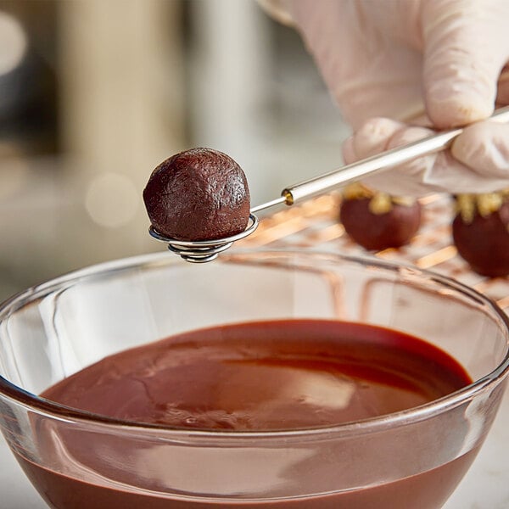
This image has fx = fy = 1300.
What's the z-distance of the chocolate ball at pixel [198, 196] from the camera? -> roughly 13.5in
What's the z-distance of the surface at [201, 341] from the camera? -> roughly 15.6in
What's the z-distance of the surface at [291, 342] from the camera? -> roughly 15.6in
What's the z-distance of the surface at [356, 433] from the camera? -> roughly 11.8in
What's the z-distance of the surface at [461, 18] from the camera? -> roughly 17.3in
